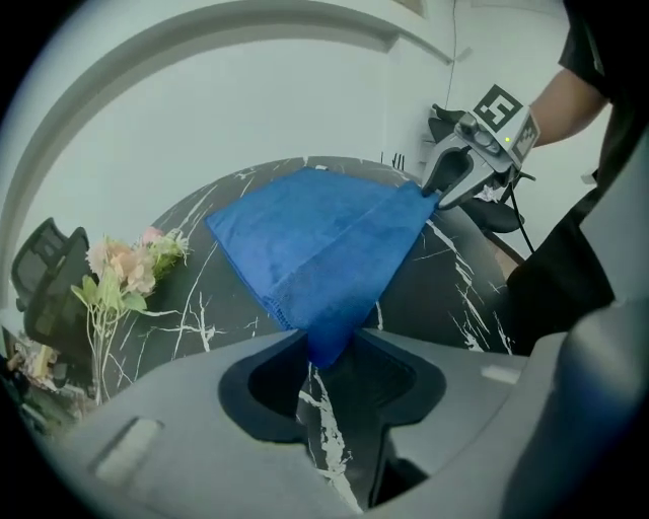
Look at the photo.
Which of the two, the point at (306, 141) or the point at (217, 196), is further from the camera?
(A) the point at (306, 141)
(B) the point at (217, 196)
Answer:
A
which one is more distant the point at (327, 292) or the point at (334, 229)
(A) the point at (334, 229)
(B) the point at (327, 292)
Answer:
A
How far does the point at (272, 148) lie from the point of view of this shot?
(A) 45.1 centimetres
(B) 29.2 centimetres
(C) 69.6 centimetres
(D) 18.9 centimetres
Answer:
C
Which is at less depth: the point at (443, 262) or the point at (300, 148)?
(A) the point at (300, 148)
(B) the point at (443, 262)
Answer:
B
How far from the point at (443, 262) is the point at (217, 196)?
(A) 27.8 centimetres
(B) 86.1 centimetres
(C) 49.0 centimetres
Answer:
C
